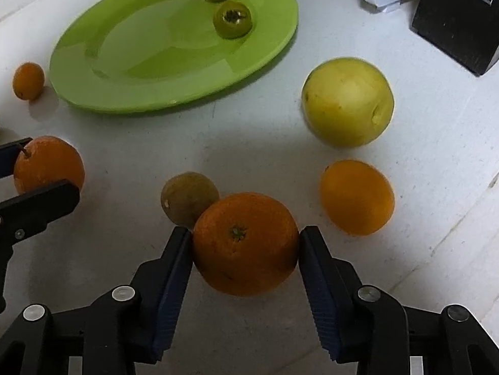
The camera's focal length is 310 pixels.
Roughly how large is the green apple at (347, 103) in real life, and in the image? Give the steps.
Physical size ≈ 4.7 cm
Edges: (333, 59), (361, 145)
Size in pixels = √((361 - 333)² + (145 - 59)²) = 90 px
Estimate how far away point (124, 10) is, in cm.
28.6
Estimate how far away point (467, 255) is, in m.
0.13
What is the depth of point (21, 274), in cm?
14.3
